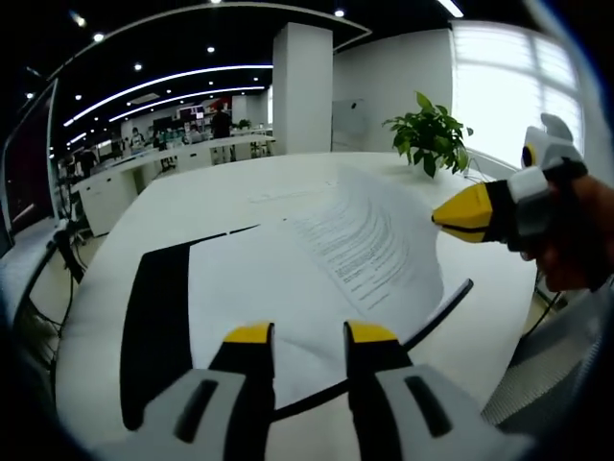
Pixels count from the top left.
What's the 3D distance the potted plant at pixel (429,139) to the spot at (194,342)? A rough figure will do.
90 cm.
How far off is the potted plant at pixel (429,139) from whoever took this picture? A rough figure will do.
64 cm.
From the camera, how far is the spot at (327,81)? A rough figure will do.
237 cm.
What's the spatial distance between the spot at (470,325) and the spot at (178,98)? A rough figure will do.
736 cm.
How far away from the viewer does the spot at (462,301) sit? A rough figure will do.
21 cm.
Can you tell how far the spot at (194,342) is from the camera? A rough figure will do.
17 cm.
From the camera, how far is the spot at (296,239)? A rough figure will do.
33 cm.
